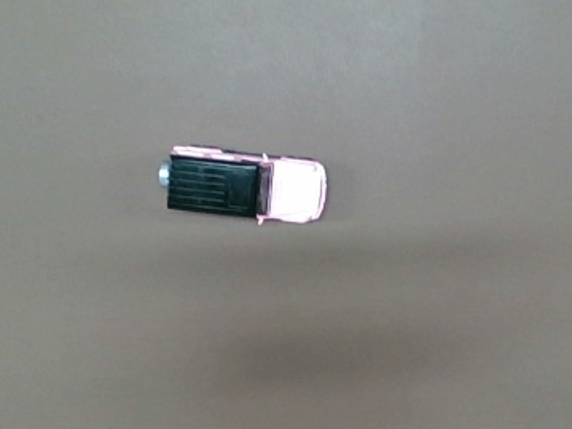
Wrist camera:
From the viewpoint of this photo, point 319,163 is 52.6 centimeters away.
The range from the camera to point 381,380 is 55.3 centimeters.
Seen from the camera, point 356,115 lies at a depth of 51.8 centimeters.
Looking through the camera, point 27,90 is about 53.5 centimeters away.
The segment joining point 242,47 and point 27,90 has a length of 18.1 centimeters.
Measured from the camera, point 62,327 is 56.7 centimeters away.
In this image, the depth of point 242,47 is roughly 51.6 centimeters.
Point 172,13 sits 51.6 centimeters from the camera.
